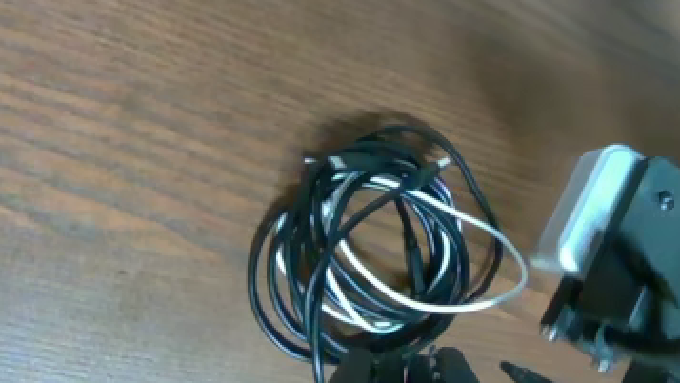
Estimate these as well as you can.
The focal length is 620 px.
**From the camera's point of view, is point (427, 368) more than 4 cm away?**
Yes

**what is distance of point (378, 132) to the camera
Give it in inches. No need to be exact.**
That's 15 in.

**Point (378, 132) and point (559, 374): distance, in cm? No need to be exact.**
Approximately 20 cm.

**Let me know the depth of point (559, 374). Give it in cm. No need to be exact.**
Maybe 39 cm.

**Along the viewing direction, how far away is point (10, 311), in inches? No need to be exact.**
Its depth is about 12 in.

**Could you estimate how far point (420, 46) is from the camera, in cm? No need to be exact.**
I'd say 39 cm.

